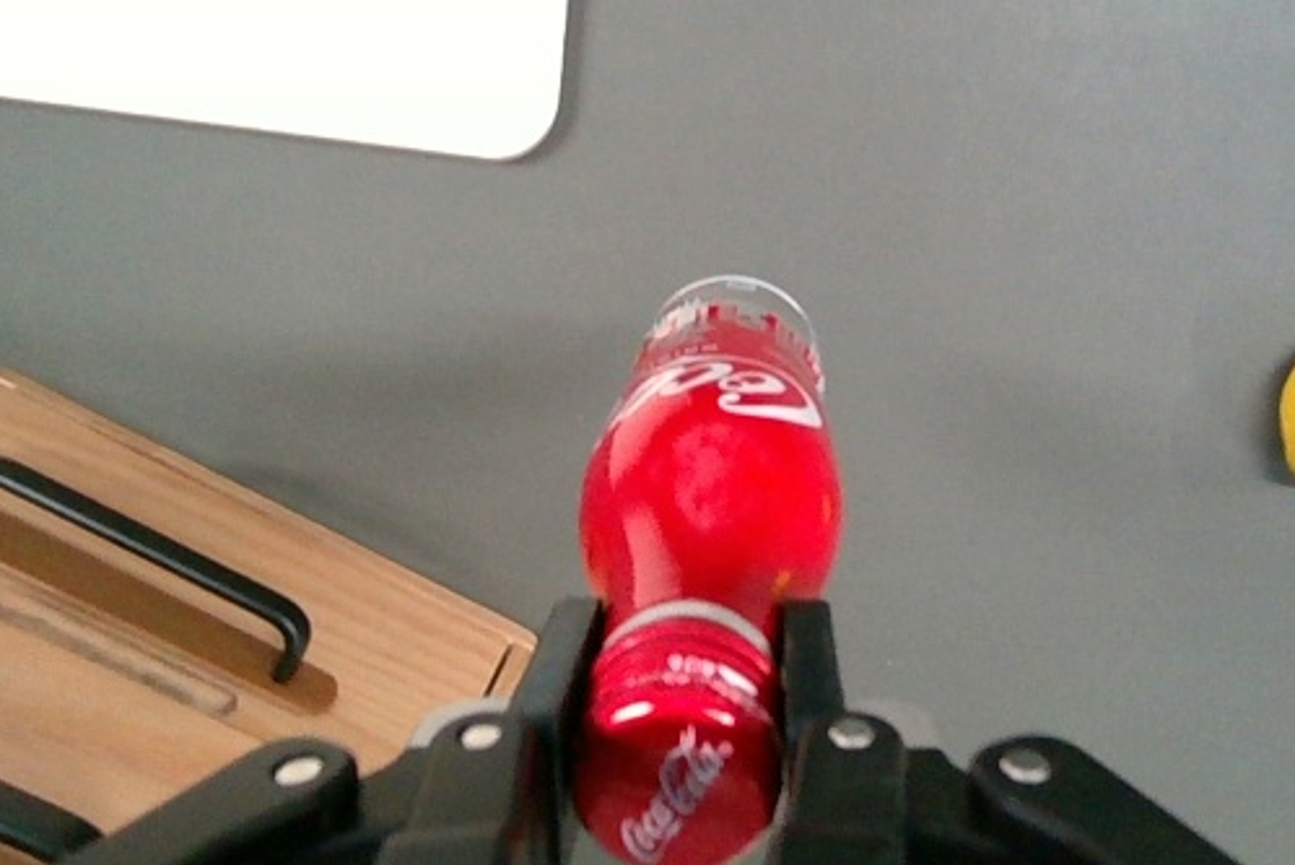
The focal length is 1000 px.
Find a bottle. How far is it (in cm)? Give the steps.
Pixel: (714, 505)
Endpoints: (588, 571), (827, 576)
Span in pixels = sqrt((827 - 588)^2 + (576 - 571)^2) = 239 px
Actual span: about 4.4 cm
Depth = focal length * actual span / span in pixels = 1000 * 4.4 / 239 = 18.4 cm
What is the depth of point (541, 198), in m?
0.530
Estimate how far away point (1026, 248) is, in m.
0.534
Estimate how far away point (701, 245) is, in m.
0.535
